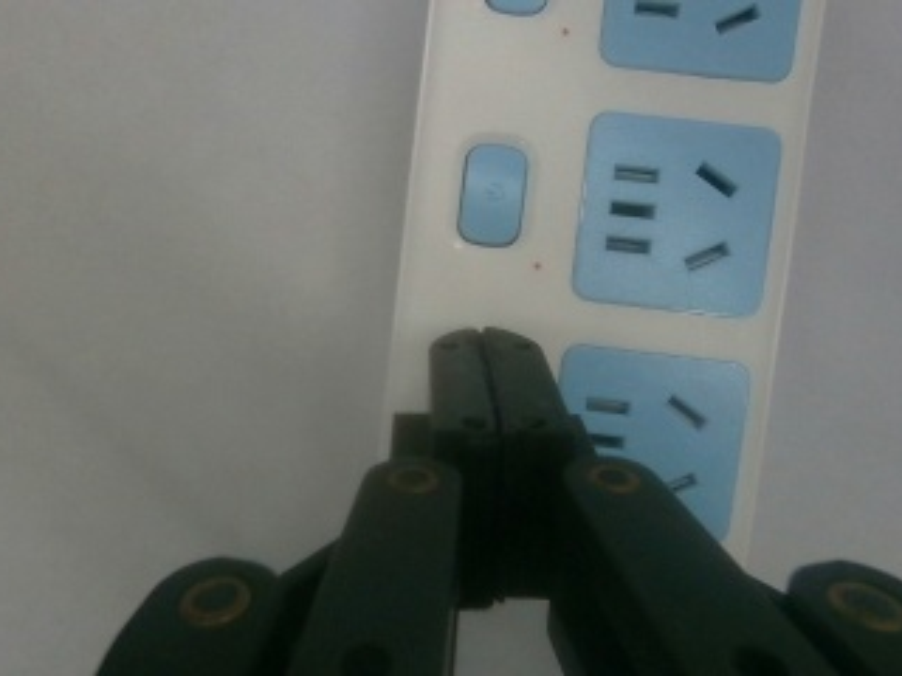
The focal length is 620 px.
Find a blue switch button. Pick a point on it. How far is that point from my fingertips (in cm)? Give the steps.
Where the fingertips would meet: at (473, 373), depth ≈ 11.2 cm
Blue switch button: at (491, 195), depth ≈ 11.2 cm
Ahead = object depth - fingertip depth = 11.2 - 11.2 = 0.0 cm
Right of the fingertips ≈ 0.3 cm
Down from the fingertips ≈ -3.2 cm
Straight-line distance = sqrt(ahead^2 + right^2 + down^2) = sqrt(0.0^2 + 0.3^2 + (-3.2)^2) = 3.2 cm
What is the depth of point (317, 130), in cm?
14.1
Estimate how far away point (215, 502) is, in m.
0.14
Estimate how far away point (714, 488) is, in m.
0.11
